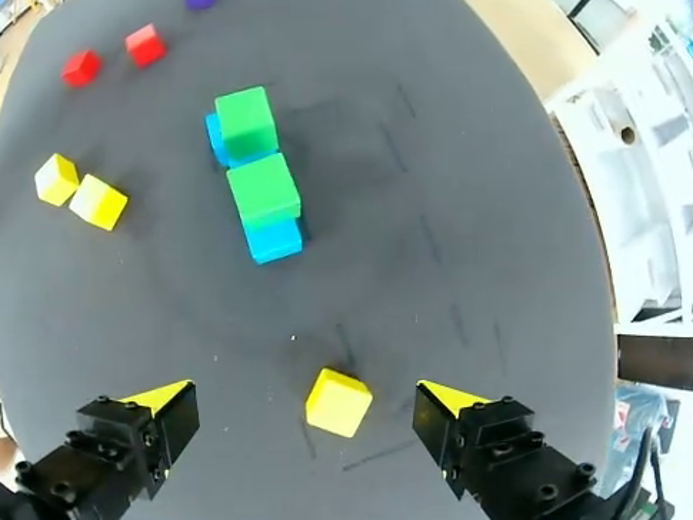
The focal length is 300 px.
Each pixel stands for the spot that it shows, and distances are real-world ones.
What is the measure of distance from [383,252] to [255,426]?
0.492ft

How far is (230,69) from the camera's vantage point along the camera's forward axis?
21.2cm

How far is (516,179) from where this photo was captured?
0.766ft

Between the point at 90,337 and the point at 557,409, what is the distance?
1.371 ft

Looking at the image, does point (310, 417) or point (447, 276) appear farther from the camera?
point (447, 276)

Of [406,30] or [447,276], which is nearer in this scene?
[447,276]

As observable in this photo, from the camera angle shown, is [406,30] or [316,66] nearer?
[316,66]

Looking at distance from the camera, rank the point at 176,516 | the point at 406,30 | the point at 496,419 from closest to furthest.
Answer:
the point at 496,419 → the point at 176,516 → the point at 406,30

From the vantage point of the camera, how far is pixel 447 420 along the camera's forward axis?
3.04 inches

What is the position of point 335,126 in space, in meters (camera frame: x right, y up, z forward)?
(-0.007, 0.102, 0.215)

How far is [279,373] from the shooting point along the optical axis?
185 mm

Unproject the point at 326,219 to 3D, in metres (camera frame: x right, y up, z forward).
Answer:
(-0.013, 0.028, 0.204)

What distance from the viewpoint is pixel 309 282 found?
7.73 inches

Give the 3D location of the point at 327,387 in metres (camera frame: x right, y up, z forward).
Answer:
(-0.009, -0.072, 0.159)

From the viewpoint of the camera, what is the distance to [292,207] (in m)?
0.146

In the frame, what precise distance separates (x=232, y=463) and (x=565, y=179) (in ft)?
1.291

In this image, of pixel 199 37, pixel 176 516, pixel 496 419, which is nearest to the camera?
pixel 496 419

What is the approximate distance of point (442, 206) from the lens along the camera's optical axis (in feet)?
0.715

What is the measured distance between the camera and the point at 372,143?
0.217 meters

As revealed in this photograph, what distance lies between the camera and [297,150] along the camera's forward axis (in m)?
0.208

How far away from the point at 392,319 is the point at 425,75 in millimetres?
219

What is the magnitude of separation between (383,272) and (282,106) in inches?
5.86

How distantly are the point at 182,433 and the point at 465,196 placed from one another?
23.4 cm
